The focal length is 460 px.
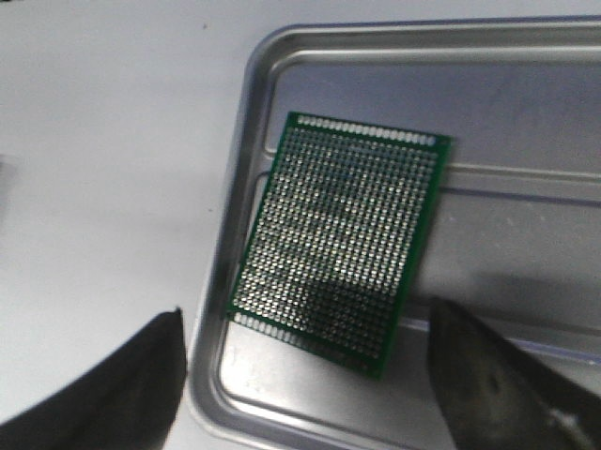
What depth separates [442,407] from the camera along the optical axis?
11.0 cm

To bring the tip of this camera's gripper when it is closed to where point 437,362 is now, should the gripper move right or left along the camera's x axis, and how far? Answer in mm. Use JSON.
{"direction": "right", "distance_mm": 31}

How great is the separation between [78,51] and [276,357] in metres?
0.171

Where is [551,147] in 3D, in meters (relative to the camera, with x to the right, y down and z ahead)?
(0.079, -0.021, 0.146)

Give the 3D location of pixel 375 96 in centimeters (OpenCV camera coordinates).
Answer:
(2.8, -4.3, 16.7)

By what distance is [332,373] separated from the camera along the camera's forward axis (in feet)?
0.508

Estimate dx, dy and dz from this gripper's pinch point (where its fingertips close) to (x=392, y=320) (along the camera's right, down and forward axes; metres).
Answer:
(0.027, 0.002, 0.032)

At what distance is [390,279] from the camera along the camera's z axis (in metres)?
0.152

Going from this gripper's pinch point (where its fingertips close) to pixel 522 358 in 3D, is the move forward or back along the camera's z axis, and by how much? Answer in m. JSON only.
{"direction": "back", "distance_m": 0.031}

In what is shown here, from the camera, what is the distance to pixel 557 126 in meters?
0.147

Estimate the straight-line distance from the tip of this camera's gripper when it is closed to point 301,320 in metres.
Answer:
0.044

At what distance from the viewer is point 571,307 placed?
13.7 centimetres

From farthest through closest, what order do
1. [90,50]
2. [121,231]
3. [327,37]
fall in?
[90,50], [121,231], [327,37]

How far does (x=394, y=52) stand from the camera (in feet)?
0.548

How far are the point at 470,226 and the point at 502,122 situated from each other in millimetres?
36

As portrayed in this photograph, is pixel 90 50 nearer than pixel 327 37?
No

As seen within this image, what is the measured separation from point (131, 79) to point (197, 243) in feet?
0.274

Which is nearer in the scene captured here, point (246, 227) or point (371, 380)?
point (371, 380)

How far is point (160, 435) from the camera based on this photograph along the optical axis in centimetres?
10.0

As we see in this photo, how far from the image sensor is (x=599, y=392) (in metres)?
0.131

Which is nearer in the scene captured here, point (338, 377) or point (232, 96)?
point (338, 377)

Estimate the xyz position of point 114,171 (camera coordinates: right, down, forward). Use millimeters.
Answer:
(-80, -19, 202)

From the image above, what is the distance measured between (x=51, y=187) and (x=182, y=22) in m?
0.095

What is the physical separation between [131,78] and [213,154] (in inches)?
2.27

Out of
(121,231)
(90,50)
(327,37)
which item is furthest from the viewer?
(90,50)

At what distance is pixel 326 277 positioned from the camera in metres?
0.160

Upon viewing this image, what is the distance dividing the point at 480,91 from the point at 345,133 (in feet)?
0.154
